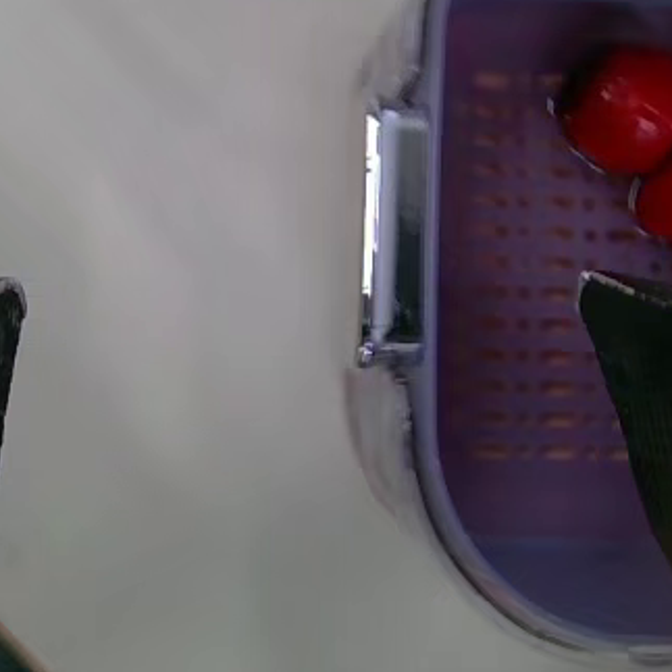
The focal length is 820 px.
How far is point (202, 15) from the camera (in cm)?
21.8
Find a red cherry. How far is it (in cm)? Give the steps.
Position in the image: (629, 111)
Edges: (594, 70), (670, 146)
Apparent span = √((670 − 594)² + (146 − 70)²) = 107 px
Physical span ≈ 2.6 cm
Depth = focal length × physical span ÷ apparent span = 820 × 2.6 ÷ 107 = 19.9 cm
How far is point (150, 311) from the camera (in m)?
0.210
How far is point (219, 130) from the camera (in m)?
0.216
